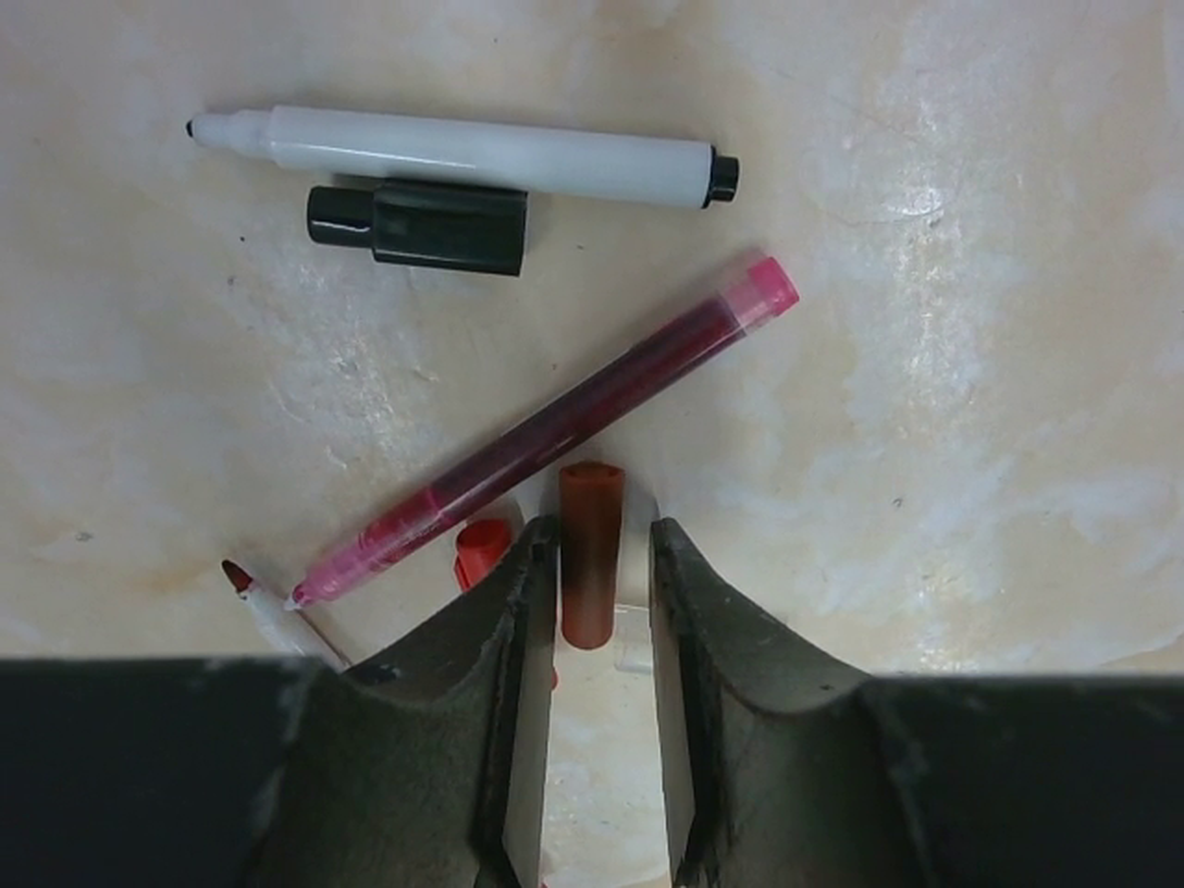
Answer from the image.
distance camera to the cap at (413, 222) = 10.9 cm
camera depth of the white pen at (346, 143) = 10.7 cm
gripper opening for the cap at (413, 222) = 1.2 cm
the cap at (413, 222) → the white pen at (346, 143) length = 1.5 cm
